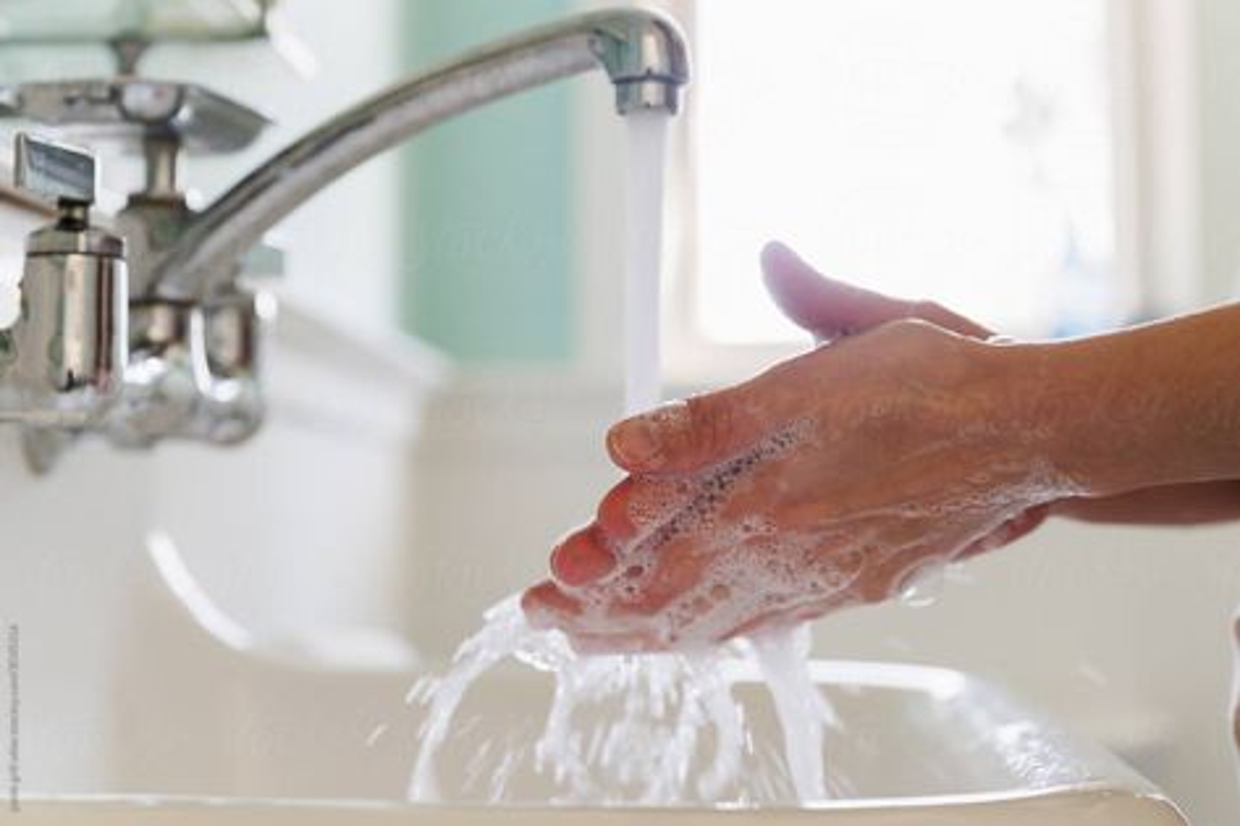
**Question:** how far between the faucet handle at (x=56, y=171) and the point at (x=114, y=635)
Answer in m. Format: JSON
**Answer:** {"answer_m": 0.39}

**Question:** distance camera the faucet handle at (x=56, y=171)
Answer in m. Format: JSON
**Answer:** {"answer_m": 0.98}

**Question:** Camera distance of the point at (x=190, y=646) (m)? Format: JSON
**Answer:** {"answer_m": 1.36}

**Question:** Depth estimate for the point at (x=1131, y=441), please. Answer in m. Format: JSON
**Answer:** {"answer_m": 1.05}

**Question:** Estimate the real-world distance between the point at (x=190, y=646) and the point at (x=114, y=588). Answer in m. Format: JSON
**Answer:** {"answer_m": 0.06}

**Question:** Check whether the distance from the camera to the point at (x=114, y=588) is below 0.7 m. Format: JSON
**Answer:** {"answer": false}

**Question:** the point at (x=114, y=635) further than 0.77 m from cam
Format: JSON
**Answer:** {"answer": true}

